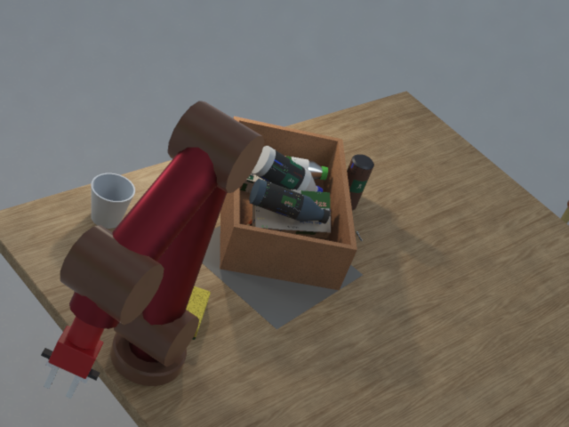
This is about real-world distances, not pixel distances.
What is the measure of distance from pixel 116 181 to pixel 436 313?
737 millimetres

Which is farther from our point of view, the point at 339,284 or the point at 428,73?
the point at 428,73

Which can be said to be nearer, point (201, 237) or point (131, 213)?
point (131, 213)

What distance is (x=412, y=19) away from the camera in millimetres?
5259

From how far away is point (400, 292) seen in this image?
7.510ft

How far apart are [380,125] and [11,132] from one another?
1559 millimetres

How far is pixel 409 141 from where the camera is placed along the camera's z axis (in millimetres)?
2746

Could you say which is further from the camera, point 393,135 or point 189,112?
point 393,135

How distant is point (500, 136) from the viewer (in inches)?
183.13

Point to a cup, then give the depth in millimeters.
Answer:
(110, 198), 2212 millimeters

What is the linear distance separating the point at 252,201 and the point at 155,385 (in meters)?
0.480

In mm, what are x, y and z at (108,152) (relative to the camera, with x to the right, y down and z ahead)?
(-633, -220, 3806)

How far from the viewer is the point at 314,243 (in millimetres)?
2146

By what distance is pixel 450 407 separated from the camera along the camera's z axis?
207.1 cm

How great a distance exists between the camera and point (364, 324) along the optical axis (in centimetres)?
218.1

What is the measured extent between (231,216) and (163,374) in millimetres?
406

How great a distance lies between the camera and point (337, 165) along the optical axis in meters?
2.403

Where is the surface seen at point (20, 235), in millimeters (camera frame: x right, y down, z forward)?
(-525, 43, 2096)
